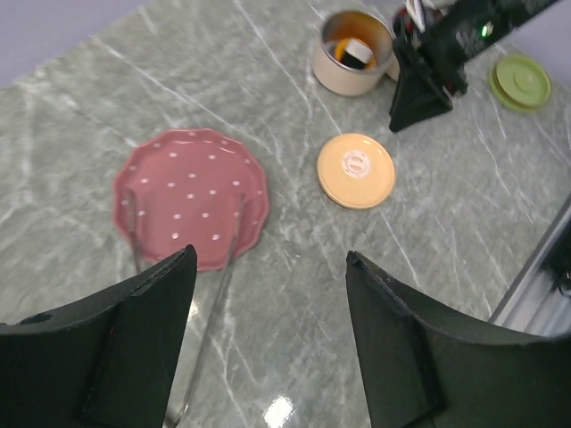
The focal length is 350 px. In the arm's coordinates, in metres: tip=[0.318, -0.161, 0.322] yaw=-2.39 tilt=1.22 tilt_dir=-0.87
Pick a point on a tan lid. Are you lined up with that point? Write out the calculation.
Tan lid: at (355, 168)
Where the gripper would land if it went straight down: (243, 310)
Gap right in the image: about 0.150 m
Gap up in the image: about 0.201 m
Image right, in the arm's axes = (cos(yaw), sin(yaw)) = (cos(-2.39), sin(-2.39)) = (-0.731, -0.683)
Image up, in the arm's axes = (-sin(yaw), cos(yaw)) = (0.683, -0.731)
Move = gap right * image right + gap up * image up = 0.150 * (-0.731, -0.683) + 0.201 * (0.683, -0.731) = (0.028, -0.249) m
Target = tip + move = (0.318, -0.161) + (0.028, -0.249) = (0.346, -0.410) m
Distance to move = sqrt(0.028^2 + (-0.249)^2) = 0.251 m
Lined up (within 0.02 m)? 0.251 >= 0.02, so no
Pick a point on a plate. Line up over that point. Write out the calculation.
Plate: at (187, 177)
Where the gripper would land if it went straight down: (243, 310)
Gap right in the image: about -0.084 m
Gap up in the image: about 0.168 m
Image right, in the arm's axes = (cos(yaw), sin(yaw)) = (cos(-2.39), sin(-2.39)) = (-0.731, -0.683)
Image up, in the arm's axes = (-sin(yaw), cos(yaw)) = (0.683, -0.731)
Move = gap right * image right + gap up * image up = -0.084 * (-0.731, -0.683) + 0.168 * (0.683, -0.731) = (0.176, -0.065) m
Target = tip + move = (0.318, -0.161) + (0.176, -0.065) = (0.494, -0.226) m
Distance to move = sqrt(0.176^2 + (-0.065)^2) = 0.188 m
Already lined up (within 0.02 m)? 0.188 >= 0.02, so no
